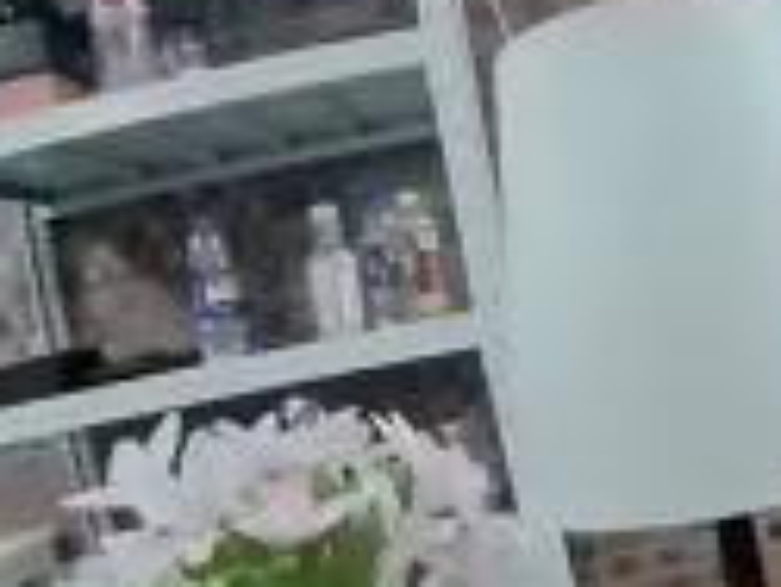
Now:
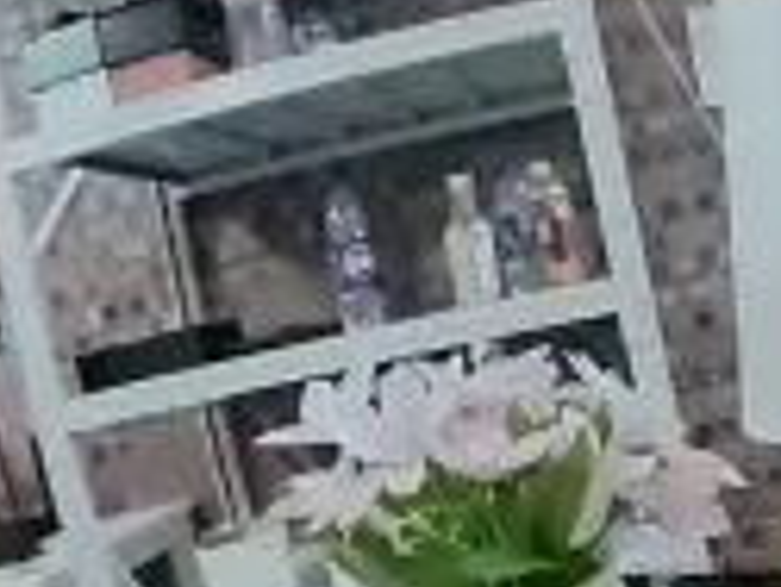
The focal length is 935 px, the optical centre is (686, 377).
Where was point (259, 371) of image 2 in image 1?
[119, 401]
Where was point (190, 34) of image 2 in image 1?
[55, 54]
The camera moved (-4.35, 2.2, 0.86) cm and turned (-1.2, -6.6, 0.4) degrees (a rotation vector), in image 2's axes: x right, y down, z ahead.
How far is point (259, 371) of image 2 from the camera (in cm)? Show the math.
In image 1: (119, 401)
Lens distortion: too large to triangulate
Estimated depth ≈ 131.2 cm
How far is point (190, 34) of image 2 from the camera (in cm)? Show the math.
In image 1: (55, 54)
Lens distortion: too large to triangulate
Estimated depth ≈ 130.4 cm
